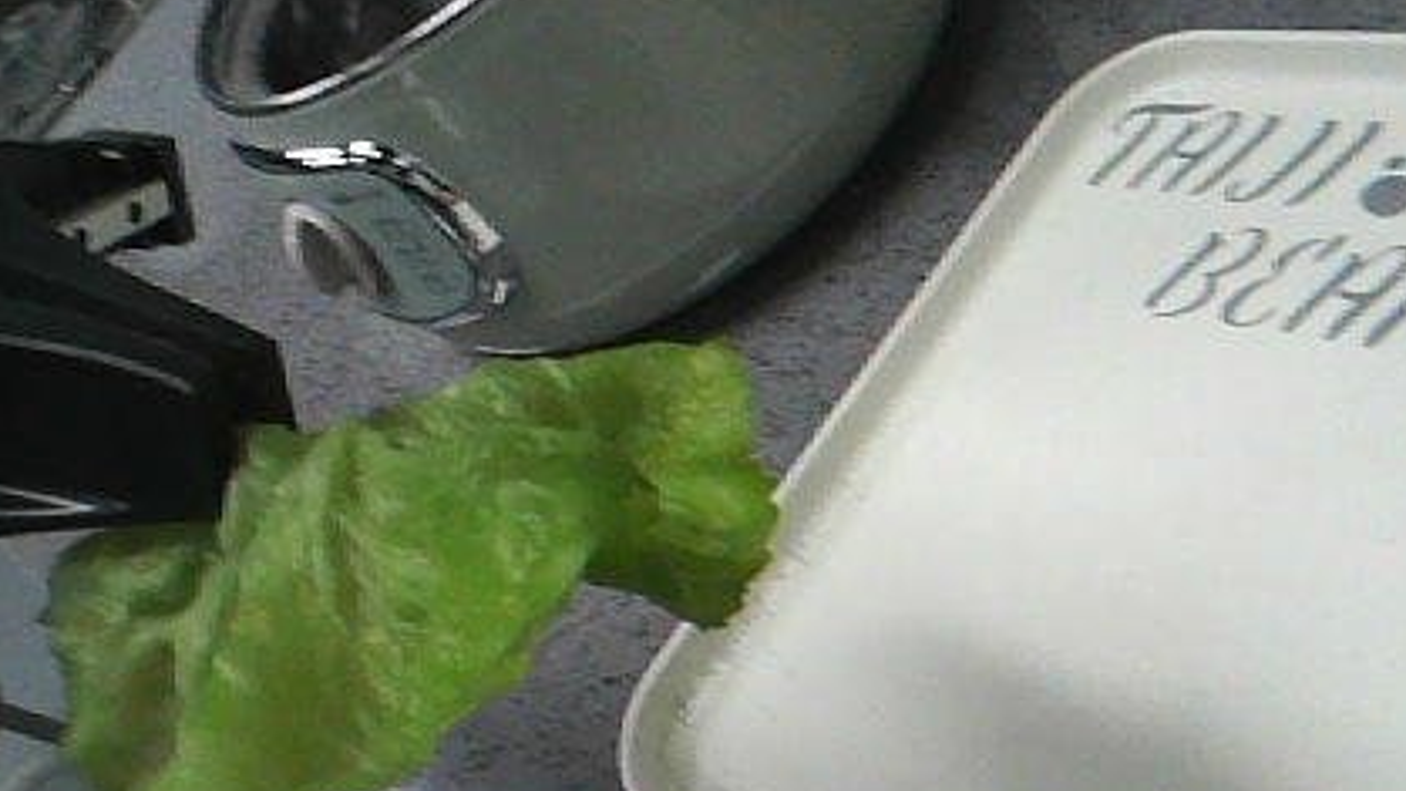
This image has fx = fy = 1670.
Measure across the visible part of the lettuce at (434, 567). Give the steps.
Actual span ≈ 9.9 cm
Endpoints: (70, 696), (753, 456)
Apparent span = √((753 - 70)² + (696 - 456)²) = 724 px
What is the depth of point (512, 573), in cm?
20.2
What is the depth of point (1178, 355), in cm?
41.7
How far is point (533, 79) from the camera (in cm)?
46.0
